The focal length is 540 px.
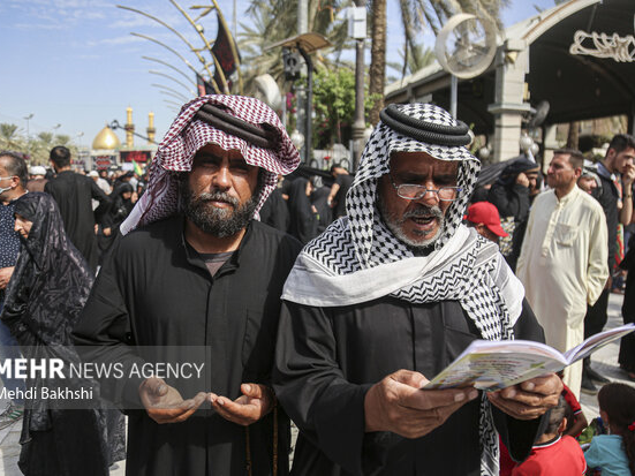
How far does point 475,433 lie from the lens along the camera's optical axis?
5.28ft

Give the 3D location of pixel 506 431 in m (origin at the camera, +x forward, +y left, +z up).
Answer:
(1.56, -0.55, -0.56)

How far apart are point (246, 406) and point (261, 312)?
0.30 meters

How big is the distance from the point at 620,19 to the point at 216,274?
17560mm

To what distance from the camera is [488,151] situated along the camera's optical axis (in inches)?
619

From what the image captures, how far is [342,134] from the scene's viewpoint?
22402mm

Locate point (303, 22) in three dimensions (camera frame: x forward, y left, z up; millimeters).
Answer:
(13770, 356, 5534)

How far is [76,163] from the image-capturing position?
48.7m

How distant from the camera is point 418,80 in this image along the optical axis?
1869 centimetres

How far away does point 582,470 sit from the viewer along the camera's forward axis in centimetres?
237

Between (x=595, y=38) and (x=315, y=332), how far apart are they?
14514 mm

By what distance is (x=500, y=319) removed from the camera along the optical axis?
5.34ft

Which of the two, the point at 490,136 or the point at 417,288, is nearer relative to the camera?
the point at 417,288

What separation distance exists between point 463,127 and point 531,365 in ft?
2.65

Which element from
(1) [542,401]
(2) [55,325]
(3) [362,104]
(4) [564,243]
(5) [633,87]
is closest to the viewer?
(1) [542,401]

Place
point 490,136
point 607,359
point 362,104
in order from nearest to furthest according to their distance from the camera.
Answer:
point 607,359
point 362,104
point 490,136

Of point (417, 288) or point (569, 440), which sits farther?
point (569, 440)

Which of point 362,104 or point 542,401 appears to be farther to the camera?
point 362,104

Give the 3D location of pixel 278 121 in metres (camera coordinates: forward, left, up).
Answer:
(2.01, 0.15, 0.44)

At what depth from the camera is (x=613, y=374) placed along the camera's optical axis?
520cm

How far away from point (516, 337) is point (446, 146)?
0.63 meters

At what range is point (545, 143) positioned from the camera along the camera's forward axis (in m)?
21.8

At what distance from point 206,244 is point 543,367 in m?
1.15
